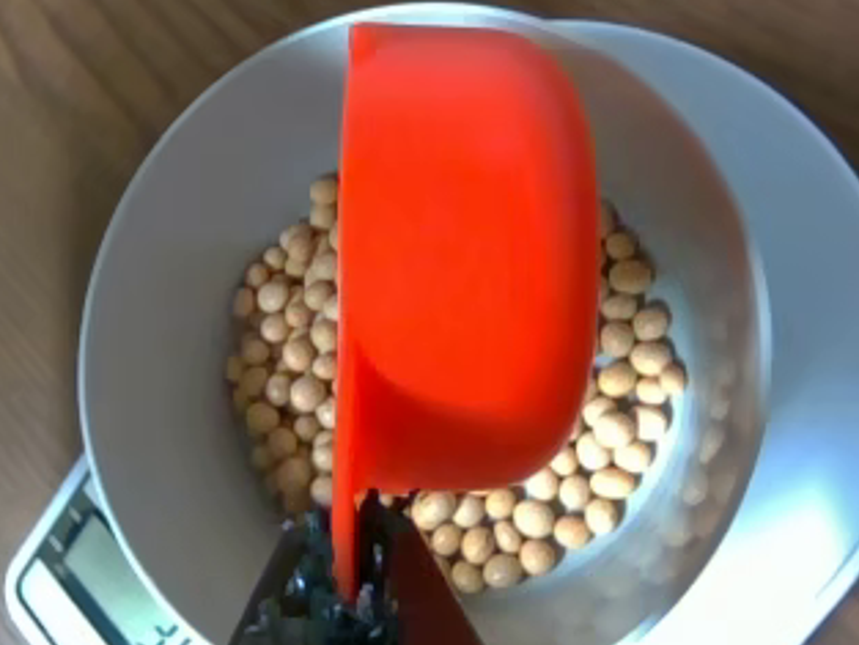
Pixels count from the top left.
**Question:** Not the length, the width: how wide is the scoop (cm)? Digits only.
**Answer:** 2.7

**Question:** Which is at a greater distance from the camera, the scoop or the bowl?
**Answer:** bowl

**Question:** What's the end-to-end length of the scoop (cm)? Digits only.
**Answer:** 5.4

**Question:** dist the scoop located at [470, 248] to the bowl located at [212, 198] (cm)? Digits only.
**Answer:** 10.0

